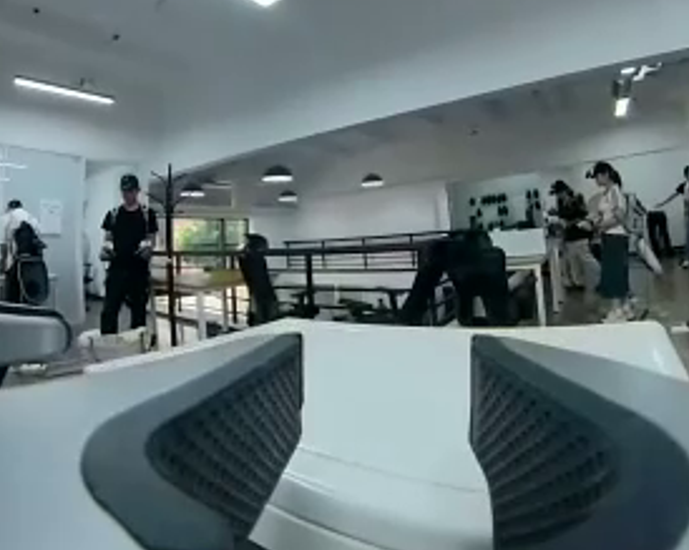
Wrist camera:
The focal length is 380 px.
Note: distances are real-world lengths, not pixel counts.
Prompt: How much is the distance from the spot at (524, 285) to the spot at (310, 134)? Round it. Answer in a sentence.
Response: The distance from the spot at (524, 285) to the spot at (310, 134) is 8ft.

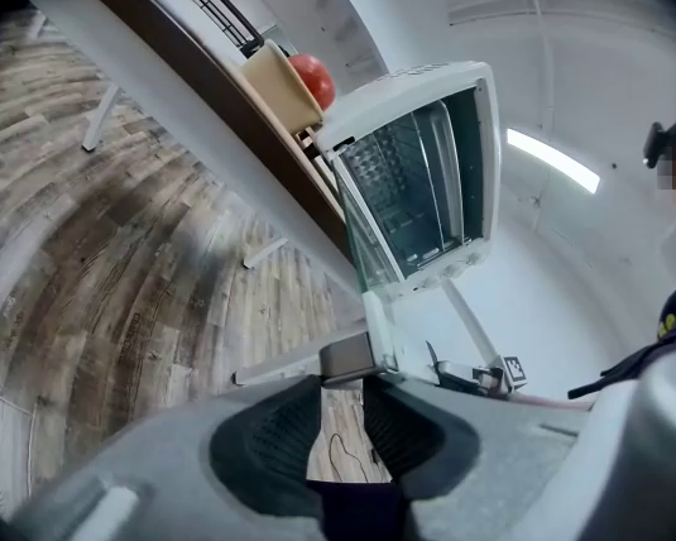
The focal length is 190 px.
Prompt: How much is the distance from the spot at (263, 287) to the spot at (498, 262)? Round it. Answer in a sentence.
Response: The distance from the spot at (263, 287) to the spot at (498, 262) is 10ft.

